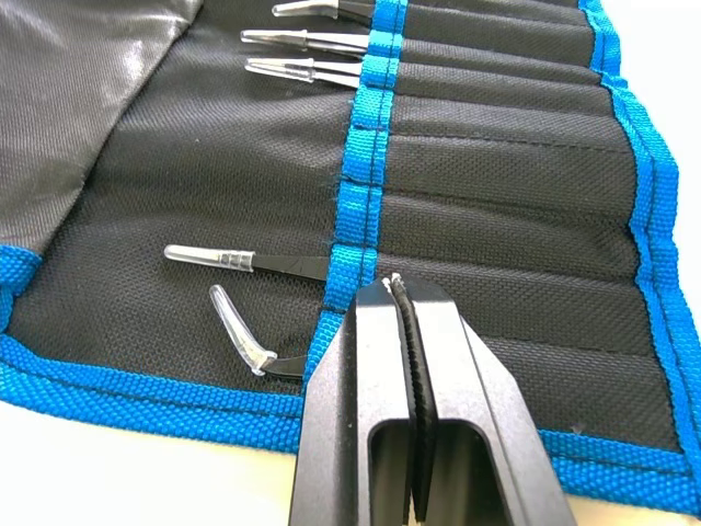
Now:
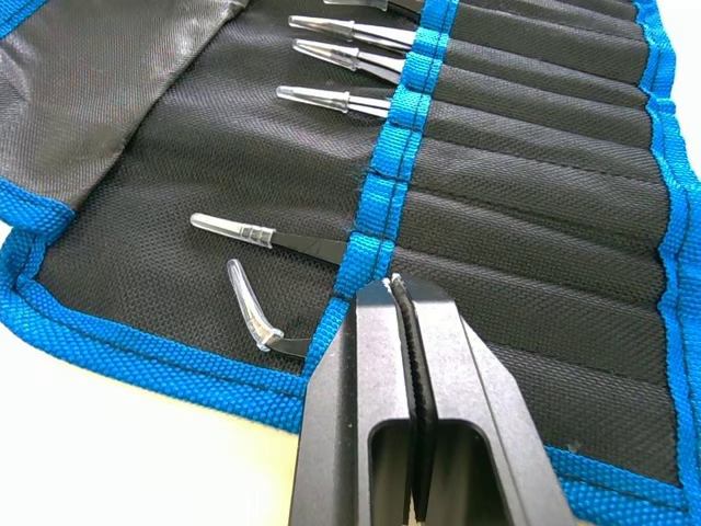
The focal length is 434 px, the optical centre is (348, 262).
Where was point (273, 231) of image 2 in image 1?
[252, 254]
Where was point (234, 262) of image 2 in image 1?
[217, 288]
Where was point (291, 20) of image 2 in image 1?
[243, 35]
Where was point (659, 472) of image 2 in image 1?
[661, 441]
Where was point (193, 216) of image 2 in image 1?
[167, 248]
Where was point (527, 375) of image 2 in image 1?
[524, 364]
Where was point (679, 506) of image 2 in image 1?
[684, 472]
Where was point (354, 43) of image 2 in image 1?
[308, 52]
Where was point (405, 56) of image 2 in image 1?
[362, 59]
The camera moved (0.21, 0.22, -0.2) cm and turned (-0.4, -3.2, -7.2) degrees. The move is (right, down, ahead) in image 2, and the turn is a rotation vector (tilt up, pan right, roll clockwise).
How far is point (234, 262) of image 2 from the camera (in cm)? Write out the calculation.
Match in image 1: (217, 288)
Lens distortion: small
Corrected for the turn = (217, 288) rotated by (0.4, 3.2, 7.2) degrees = (241, 270)
Disparity in y = 270 − 262 = 8 px, too small to triangulate
Depth by eye ≈ 11.6 cm
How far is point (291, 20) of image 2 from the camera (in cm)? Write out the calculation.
Match in image 1: (243, 35)
Lens distortion: small
Corrected for the turn = (243, 35) rotated by (0.4, 3.2, 7.2) degrees = (297, 24)
Disparity in x = 297 − 291 = 6 px, too small to triangulate
Depth by eye ≈ 16.2 cm
